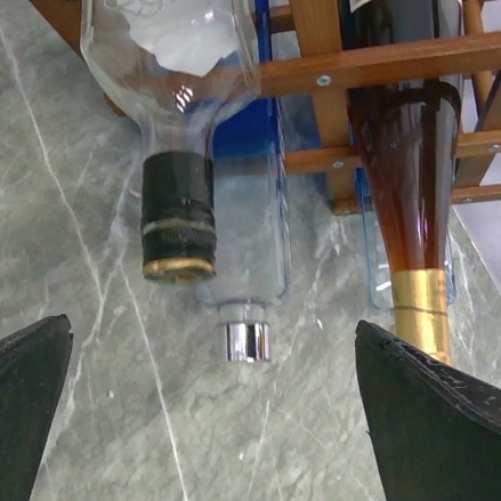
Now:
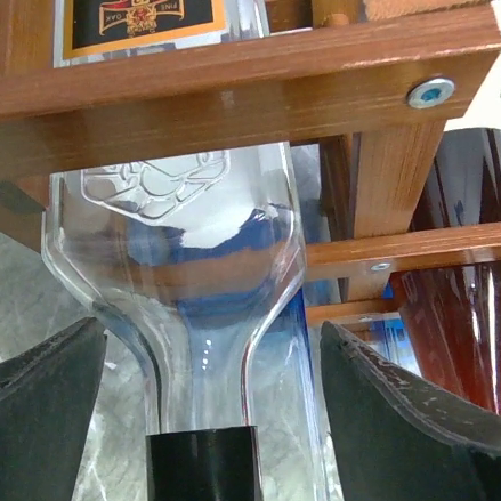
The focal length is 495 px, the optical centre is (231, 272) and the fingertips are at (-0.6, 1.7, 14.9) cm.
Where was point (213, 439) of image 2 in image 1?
[181, 157]
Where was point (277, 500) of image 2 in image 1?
[243, 261]
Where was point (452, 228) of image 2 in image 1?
[374, 47]
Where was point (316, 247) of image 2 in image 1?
[274, 64]
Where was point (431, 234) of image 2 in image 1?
[358, 52]
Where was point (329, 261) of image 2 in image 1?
[285, 76]
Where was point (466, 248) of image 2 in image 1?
[383, 61]
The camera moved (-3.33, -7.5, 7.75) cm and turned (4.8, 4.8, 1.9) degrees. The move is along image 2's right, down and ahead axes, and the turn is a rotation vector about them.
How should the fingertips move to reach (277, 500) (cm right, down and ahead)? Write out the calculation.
In image 1: (243, 261)
Lens distortion: small
Corrected for the turn = (243, 261) rotated by (-4.8, -4.8, -1.9) degrees = (202, 303)
Disparity in y = 303 − 500 = -197 px
Pixels from centre = 303 − 272 = 31 px
Depth = (focal length × move down − pixels from centre × move ahead) ÷ disparity = (495 × (-7.5) − 31 × 7.75) ÷ (-197) = (-3712.5 − 240.25) ÷ (-197) = -3952.75 ÷ (-197) = 20.1 cm
Right of the camera = (x − centre x) × depth ÷ focal length = (277 − 231) × 20.1 ÷ 495 = 1.9 cm
Down from the camera = (y − centre y) × depth ÷ focal length = (500 − 272) × 20.1 ÷ 495 = 9.3 cm
From the fingertips = (right, down, depth) − fingertips = (1.9, 9.3, 20.1) − (-0.6, 1.7, 14.9) = (2.5, 7.6, 5.2) cm
Between the fingers? no
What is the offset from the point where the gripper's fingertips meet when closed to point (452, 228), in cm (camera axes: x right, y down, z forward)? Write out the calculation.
In image 1: (374, 47)
Lens distortion: small
Corrected for the turn = (374, 47) rotated by (-4.8, -4.8, -1.9) degrees = (320, 95)
Disparity in y = 95 − 228 = -133 px
Pixels from centre = 95 − 272 = -177 px
Depth = (focal length × move down − pixels from centre × move ahead) ÷ disparity = (495 × (-7.5) − (-177) × 7.75) ÷ (-133) = (-3712.5 − (-1371.75)) ÷ (-133) = -2340.75 ÷ (-133) = 17.6 cm
Right of the camera = (x − centre x) × depth ÷ focal length = (452 − 231) × 17.6 ÷ 495 = 7.9 cm
Down from the camera = (y − centre y) × depth ÷ focal length = (228 − 272) × 17.6 ÷ 495 = -1.6 cm
From the fingertips = (right, down, depth) − fingertips = (7.9, -1.6, 17.6) − (-0.6, 1.7, 14.9) = (8.5, -3.3, 2.7) cm
Between the fingers? no
